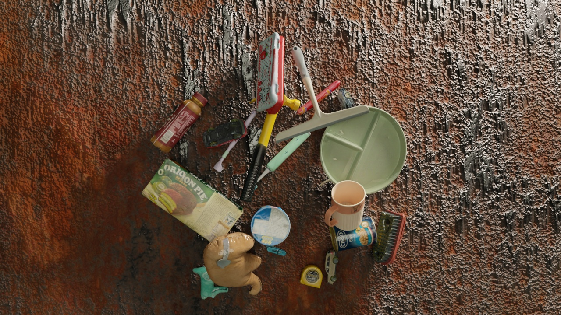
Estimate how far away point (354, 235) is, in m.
1.03
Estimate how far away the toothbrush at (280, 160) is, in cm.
107.3
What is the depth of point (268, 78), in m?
0.97
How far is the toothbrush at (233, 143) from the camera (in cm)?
106.9
